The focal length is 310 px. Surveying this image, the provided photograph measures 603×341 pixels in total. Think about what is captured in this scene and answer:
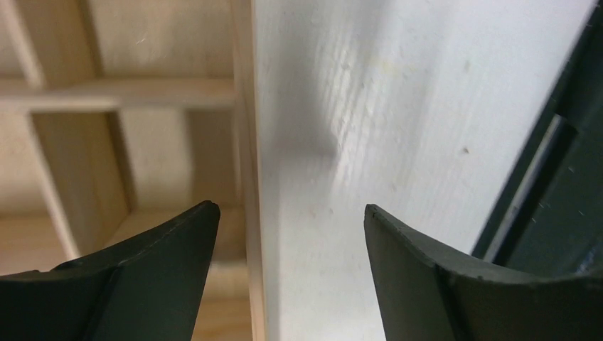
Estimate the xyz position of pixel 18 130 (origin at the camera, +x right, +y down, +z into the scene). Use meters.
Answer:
(-0.145, -0.023, 0.156)

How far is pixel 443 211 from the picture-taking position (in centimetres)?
20.5

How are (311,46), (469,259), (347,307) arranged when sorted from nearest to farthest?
(469,259)
(311,46)
(347,307)

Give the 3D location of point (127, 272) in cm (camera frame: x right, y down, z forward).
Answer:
(-4.2, 2.4, 7.4)

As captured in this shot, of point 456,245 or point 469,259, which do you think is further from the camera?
point 456,245

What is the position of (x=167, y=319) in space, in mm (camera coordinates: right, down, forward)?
(-42, 45, 96)

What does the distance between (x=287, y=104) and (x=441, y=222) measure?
0.132 m

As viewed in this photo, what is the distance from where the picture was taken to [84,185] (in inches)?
5.48

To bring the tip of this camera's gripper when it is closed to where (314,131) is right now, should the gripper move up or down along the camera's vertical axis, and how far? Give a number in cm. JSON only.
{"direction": "up", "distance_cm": 4.1}

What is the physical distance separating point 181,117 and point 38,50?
0.204 ft

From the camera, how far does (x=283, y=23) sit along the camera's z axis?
148 mm

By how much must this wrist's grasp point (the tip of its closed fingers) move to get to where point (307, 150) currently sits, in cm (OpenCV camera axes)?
(1.0, -3.1, 2.7)

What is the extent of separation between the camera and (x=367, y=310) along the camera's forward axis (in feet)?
0.784

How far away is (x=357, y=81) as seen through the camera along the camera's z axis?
16.3cm

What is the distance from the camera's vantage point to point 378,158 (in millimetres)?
183

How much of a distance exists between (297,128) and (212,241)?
7.4 cm

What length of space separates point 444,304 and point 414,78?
0.432ft

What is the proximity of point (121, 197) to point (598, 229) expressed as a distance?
0.326 meters

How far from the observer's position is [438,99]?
171 mm

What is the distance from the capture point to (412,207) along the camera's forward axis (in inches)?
7.91

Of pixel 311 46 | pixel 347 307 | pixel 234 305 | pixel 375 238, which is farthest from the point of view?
pixel 347 307

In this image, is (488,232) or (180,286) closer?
(180,286)

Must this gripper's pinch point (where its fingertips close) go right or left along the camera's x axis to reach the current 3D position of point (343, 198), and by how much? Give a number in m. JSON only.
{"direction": "right", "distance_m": 0.033}

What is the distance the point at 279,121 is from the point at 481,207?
0.148 meters

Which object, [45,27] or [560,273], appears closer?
[45,27]

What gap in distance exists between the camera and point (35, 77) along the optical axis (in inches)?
4.36

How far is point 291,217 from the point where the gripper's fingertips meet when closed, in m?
0.047
